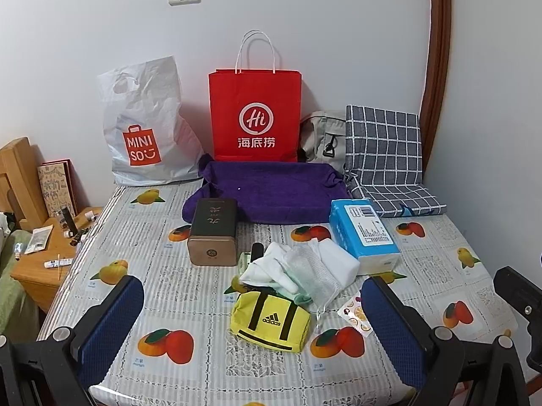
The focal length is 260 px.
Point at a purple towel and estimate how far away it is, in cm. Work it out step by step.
Position in the image: (274, 193)
Edges: (200, 188), (346, 191)
Apparent size = sqrt((346 - 200)**2 + (191 - 188)**2) = 146 px
True size ~ 34.3 cm
Distance = focal length * true size / apparent size = 260 * 34.3 / 146 = 61.1 cm
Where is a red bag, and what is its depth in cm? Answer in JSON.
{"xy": [253, 105], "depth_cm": 61.2}
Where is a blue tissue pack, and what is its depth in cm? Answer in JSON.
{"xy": [359, 229], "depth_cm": 44.1}
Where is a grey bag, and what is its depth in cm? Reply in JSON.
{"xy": [324, 128], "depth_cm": 67.2}
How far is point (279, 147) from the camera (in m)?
0.680
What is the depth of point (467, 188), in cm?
60.4
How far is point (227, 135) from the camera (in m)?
0.659
